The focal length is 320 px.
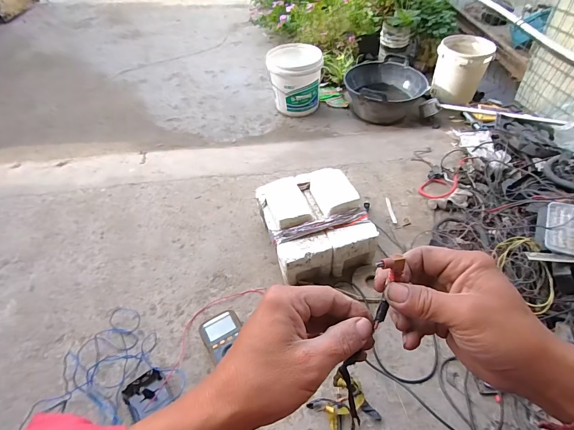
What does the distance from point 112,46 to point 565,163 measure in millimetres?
2377

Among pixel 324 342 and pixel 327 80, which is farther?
pixel 327 80

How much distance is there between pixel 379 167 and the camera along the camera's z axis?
1.151 meters

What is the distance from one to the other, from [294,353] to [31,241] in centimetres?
108.2

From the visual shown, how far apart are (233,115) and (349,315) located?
1.432 meters

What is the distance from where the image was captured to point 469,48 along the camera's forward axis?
1.391m

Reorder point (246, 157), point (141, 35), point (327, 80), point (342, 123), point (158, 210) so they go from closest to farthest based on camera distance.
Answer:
point (158, 210) < point (246, 157) < point (342, 123) < point (327, 80) < point (141, 35)

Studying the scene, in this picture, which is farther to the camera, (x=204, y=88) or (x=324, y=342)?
(x=204, y=88)

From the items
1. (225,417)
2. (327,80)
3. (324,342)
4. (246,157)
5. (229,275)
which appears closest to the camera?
(225,417)

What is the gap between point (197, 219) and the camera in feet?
3.390

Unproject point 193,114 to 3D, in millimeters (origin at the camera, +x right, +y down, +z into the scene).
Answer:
(-436, -472, 1563)

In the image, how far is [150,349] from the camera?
74.0 centimetres

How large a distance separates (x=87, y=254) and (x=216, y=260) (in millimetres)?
373

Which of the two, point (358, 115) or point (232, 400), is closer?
point (232, 400)

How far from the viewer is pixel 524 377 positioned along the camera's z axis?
0.204 metres

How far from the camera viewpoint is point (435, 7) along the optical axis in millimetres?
1500

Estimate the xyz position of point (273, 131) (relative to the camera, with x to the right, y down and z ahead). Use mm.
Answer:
(-53, -371, 1447)

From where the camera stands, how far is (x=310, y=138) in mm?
1378

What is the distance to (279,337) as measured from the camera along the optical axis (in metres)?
0.213

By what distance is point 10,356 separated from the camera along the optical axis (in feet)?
2.467

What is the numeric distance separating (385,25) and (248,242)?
1311 millimetres

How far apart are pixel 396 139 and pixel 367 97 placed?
0.212 m

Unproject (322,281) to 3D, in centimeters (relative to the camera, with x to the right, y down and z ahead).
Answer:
(9.6, 17.6, 83.5)
